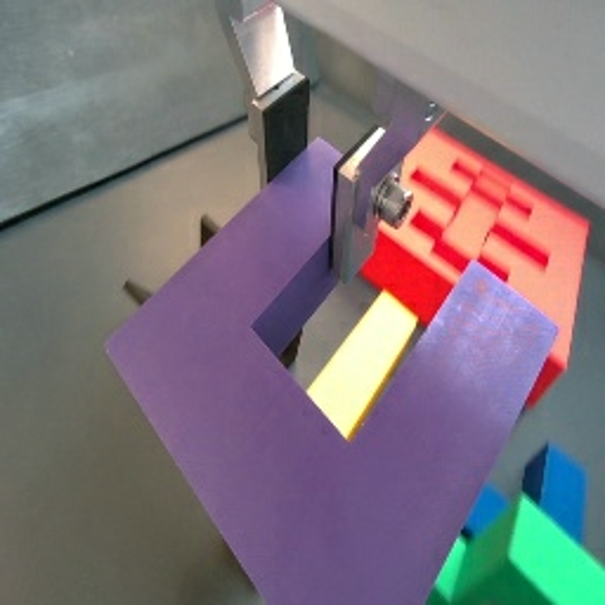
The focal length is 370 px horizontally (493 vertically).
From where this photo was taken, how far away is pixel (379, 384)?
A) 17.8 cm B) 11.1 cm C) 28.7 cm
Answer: C) 28.7 cm
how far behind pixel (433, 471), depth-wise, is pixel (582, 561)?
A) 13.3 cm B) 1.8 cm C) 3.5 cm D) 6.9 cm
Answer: D) 6.9 cm
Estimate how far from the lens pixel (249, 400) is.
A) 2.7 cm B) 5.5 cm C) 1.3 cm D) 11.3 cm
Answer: D) 11.3 cm
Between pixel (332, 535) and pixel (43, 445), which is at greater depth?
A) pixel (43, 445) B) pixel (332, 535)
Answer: A) pixel (43, 445)
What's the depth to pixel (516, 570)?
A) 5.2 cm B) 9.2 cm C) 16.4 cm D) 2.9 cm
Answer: C) 16.4 cm
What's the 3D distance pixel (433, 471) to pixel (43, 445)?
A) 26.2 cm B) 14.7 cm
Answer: A) 26.2 cm
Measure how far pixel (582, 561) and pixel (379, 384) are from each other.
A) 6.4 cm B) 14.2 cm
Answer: B) 14.2 cm
